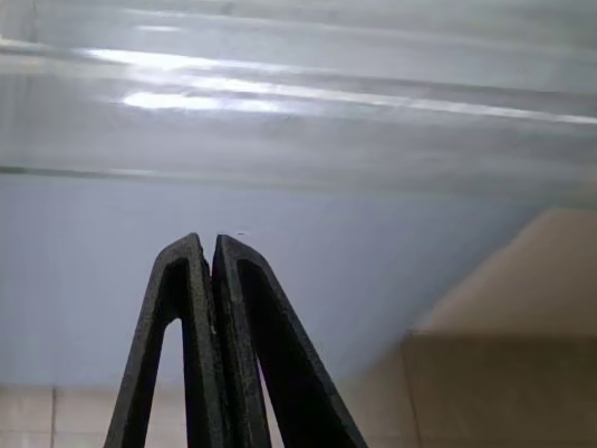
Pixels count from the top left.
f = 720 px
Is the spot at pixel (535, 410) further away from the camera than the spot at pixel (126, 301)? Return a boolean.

true

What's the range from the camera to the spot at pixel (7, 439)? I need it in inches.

The depth is 39.5 inches.

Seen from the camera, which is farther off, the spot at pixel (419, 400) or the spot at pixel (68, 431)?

Looks like the spot at pixel (419, 400).

